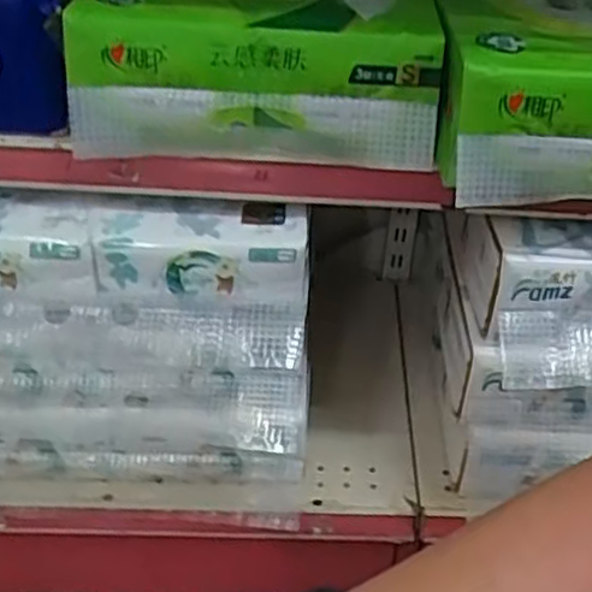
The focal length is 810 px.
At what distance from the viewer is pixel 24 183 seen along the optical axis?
2.094 ft

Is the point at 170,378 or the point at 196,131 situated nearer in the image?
the point at 196,131

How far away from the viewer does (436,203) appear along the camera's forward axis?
634 mm

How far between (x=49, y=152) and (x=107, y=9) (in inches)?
4.54

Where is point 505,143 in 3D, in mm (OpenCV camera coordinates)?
(145, -105, 547)

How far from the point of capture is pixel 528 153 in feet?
1.827

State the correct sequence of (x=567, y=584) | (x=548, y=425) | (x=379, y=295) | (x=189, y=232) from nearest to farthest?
(x=567, y=584), (x=189, y=232), (x=548, y=425), (x=379, y=295)

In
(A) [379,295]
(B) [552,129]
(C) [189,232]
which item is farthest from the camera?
(A) [379,295]

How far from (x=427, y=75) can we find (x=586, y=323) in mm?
239

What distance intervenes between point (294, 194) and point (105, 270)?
0.155 meters

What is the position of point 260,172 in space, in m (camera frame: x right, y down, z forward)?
(-0.027, -0.094, 0.621)

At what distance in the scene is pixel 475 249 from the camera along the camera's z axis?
0.689m

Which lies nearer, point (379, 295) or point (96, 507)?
point (96, 507)

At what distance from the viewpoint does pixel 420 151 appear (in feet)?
1.945

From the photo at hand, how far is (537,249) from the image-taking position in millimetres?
628

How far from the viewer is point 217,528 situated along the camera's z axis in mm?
753

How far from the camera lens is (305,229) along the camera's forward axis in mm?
633

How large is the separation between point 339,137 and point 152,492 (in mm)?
382

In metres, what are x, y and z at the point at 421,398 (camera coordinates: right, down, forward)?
(0.143, 0.117, 0.908)

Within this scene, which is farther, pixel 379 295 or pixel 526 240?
pixel 379 295

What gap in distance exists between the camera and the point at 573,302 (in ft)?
2.069

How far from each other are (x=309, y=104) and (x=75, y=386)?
1.023ft

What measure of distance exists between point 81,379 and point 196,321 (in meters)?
0.128
